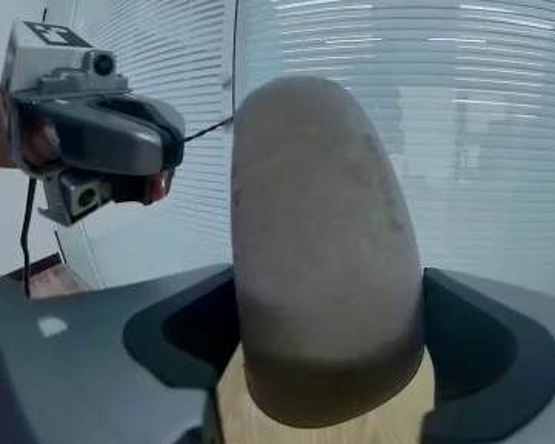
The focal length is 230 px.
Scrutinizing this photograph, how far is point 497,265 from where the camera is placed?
0.39 metres

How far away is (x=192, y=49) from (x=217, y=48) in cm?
9.2

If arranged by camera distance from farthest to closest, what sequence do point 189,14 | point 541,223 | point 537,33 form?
point 189,14 → point 541,223 → point 537,33

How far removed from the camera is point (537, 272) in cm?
34.4

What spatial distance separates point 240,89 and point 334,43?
0.25 metres

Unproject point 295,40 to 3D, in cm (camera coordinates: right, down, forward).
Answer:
(2.2, -37.8, 39.5)

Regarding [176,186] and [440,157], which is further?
[176,186]

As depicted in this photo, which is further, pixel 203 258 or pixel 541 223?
pixel 203 258

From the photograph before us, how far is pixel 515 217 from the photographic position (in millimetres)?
329

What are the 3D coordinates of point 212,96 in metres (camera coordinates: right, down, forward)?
(-0.179, -0.310, 0.542)

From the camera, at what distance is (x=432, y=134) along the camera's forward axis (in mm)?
349

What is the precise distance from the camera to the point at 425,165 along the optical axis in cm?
38.0

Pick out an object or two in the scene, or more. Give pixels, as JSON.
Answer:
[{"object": "thin dark cord", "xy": [208, 129]}, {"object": "case", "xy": [323, 243]}]

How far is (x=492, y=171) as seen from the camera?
319mm

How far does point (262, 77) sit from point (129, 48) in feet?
1.97

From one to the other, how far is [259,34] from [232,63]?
0.10m

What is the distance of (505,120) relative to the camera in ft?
0.88

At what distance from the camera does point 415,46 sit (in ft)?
0.96
